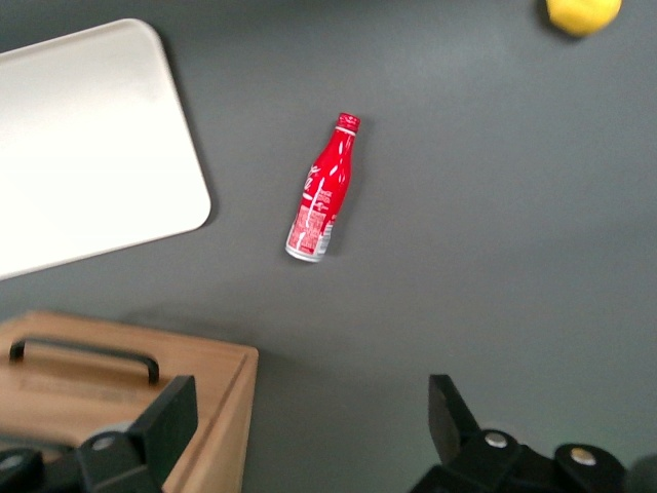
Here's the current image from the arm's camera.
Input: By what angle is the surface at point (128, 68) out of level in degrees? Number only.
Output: 0
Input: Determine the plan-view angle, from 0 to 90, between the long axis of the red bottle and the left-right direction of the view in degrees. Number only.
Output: 71
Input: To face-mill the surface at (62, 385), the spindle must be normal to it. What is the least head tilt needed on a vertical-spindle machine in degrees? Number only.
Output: 89
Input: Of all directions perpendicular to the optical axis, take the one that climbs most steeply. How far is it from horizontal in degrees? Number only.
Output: 12
